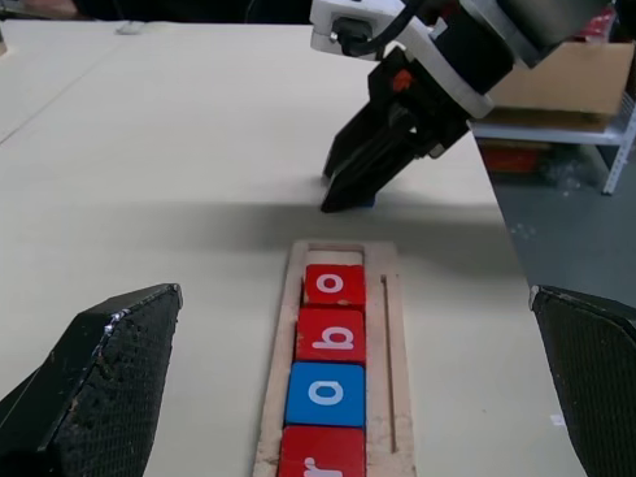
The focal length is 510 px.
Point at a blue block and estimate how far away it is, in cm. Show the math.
Location: (326, 393)
Endpoints: (289, 393), (365, 396)
Size in the image = sqrt((365 - 289)^2 + (396 - 393)^2) = 76 px
Actual size: about 3.1 cm
Distance = focal length * actual size / size in the image = 510 * 3.1 / 76 = 20.8 cm
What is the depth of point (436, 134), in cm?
29.3
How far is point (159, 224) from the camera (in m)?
0.32
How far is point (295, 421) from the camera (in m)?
0.20
